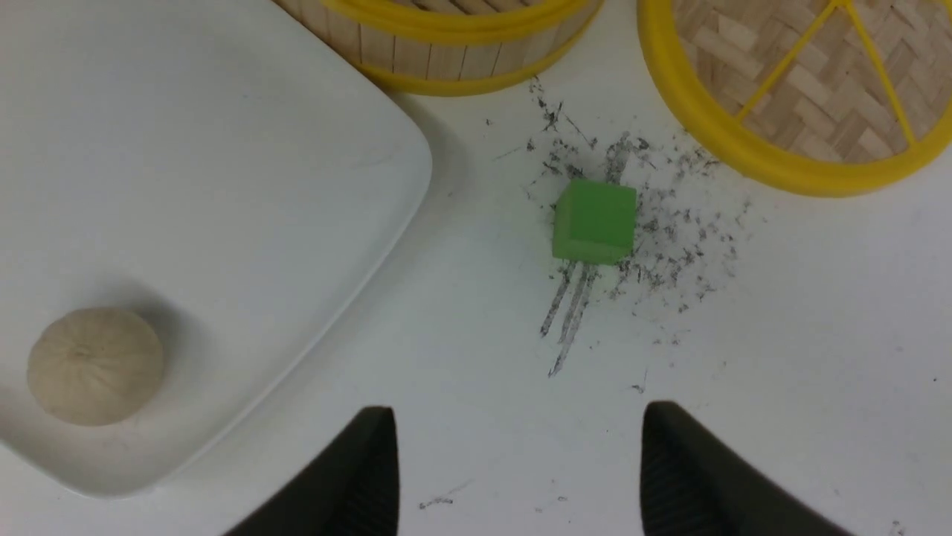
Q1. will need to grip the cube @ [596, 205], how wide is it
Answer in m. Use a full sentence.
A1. Measured across, the cube @ [596, 205] comes to 0.043 metres.

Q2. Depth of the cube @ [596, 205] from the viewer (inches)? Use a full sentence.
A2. The cube @ [596, 205] has a depth from the camera of 13.7 inches.

